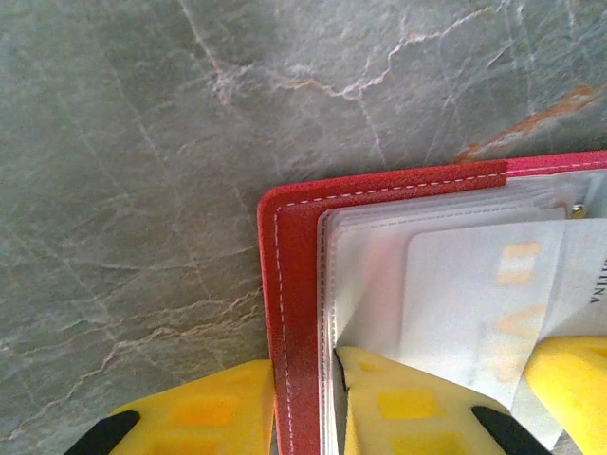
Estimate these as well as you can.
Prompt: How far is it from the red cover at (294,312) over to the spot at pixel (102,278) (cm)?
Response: 4.2 cm

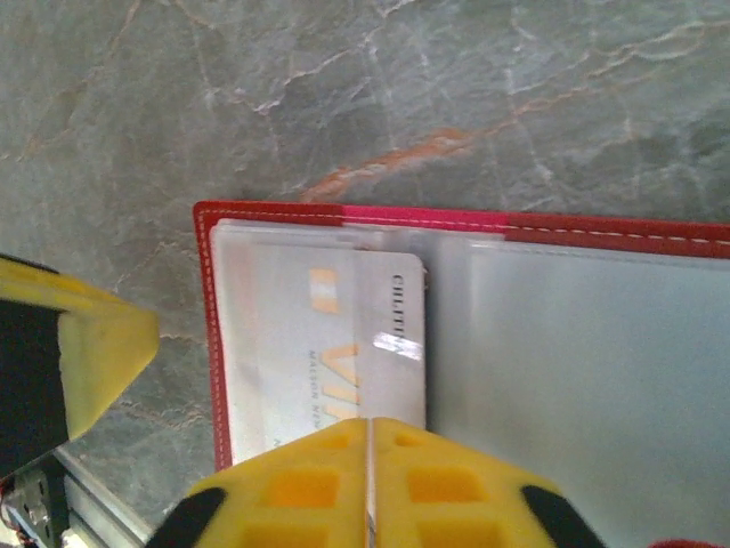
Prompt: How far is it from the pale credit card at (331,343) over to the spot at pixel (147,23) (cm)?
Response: 13.0 cm

